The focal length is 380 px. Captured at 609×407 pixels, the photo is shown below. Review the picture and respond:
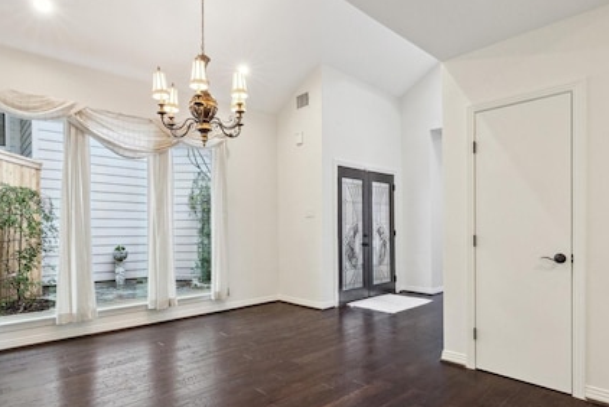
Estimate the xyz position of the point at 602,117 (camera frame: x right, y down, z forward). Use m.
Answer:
(1.97, -0.57, 2.75)

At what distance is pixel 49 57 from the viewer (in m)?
3.95

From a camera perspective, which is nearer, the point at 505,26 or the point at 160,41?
the point at 505,26

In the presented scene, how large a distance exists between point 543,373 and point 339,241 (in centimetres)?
326

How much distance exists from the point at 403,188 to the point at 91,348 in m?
5.63

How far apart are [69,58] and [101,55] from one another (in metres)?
0.33

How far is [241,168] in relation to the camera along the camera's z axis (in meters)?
5.69

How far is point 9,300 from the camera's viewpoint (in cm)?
392

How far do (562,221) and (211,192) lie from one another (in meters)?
4.01

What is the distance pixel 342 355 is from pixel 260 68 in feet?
12.5

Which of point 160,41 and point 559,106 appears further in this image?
point 160,41

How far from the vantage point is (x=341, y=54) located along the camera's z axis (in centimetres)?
568

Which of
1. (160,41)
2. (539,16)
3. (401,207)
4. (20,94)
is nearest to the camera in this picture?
(539,16)

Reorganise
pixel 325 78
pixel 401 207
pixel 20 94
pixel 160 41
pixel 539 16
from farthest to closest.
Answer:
pixel 401 207 → pixel 325 78 → pixel 160 41 → pixel 20 94 → pixel 539 16

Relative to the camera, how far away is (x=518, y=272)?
3.05m

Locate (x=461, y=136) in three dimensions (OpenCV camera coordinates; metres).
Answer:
(1.31, -0.56, 3.39)

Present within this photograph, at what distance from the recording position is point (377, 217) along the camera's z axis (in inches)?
262

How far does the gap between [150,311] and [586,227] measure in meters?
4.44

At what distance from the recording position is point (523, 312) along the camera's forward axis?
9.93 feet

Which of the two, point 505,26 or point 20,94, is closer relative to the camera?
point 505,26

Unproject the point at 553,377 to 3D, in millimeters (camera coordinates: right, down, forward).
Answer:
(1789, 1268, 2869)

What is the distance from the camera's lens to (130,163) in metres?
5.18

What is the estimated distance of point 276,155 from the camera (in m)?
6.21
